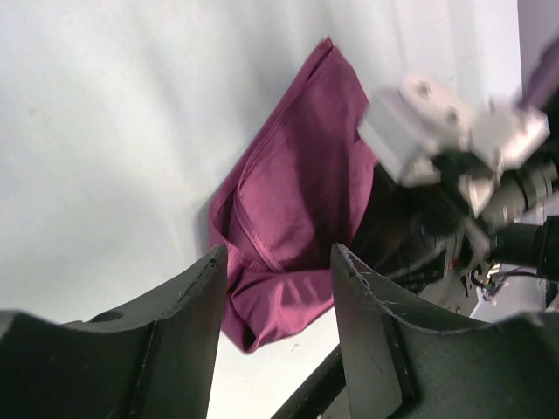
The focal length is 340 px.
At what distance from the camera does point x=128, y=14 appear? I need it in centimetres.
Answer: 17.4 cm
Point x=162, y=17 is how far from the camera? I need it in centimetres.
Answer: 18.5 cm
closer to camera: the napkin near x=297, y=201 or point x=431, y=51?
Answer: the napkin near x=297, y=201
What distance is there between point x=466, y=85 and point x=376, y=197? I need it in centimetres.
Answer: 31.6 cm
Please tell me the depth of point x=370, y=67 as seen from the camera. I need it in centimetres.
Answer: 30.4 cm
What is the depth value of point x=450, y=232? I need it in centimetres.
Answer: 17.7 cm
